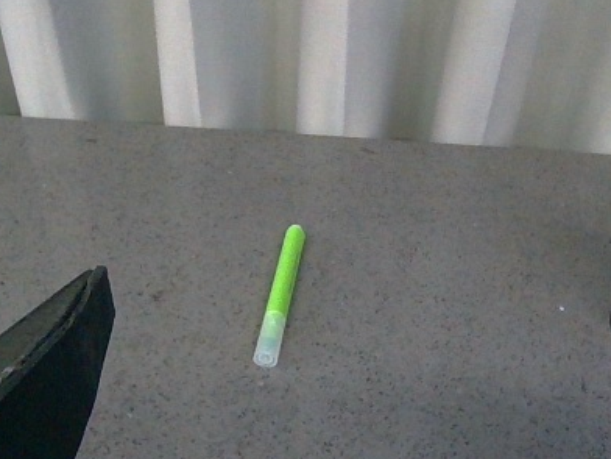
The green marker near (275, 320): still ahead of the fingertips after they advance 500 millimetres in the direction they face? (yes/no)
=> no
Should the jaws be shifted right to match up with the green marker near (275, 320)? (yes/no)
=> no
